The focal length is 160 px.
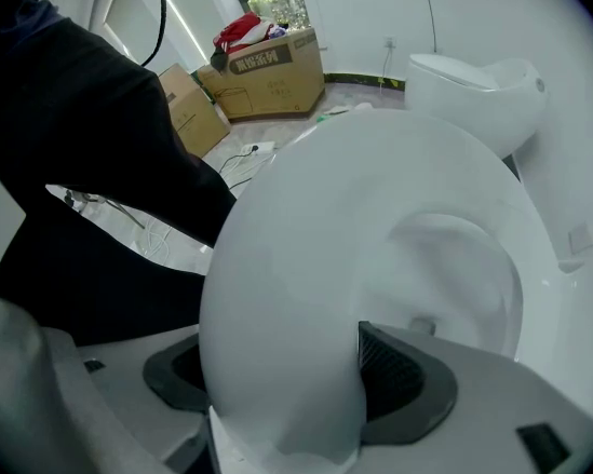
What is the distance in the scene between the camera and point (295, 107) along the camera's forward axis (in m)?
0.91

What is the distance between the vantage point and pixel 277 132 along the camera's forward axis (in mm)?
972

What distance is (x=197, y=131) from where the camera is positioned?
3.129ft

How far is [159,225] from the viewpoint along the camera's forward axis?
95.3cm

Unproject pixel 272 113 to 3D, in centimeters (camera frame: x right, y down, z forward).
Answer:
(-16.5, -89.1, 101.2)

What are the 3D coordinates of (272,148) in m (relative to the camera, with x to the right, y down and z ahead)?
(-0.138, -0.529, 0.897)

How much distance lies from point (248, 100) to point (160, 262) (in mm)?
1244

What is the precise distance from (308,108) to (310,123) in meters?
0.11

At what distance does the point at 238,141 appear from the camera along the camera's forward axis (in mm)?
1048

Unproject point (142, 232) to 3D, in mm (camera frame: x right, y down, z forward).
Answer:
(-1220, -46, 987)

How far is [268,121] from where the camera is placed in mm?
1052

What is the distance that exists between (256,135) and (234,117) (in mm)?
352

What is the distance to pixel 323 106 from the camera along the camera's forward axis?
992mm

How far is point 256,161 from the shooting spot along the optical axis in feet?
2.97

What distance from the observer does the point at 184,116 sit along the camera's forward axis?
2.696 ft
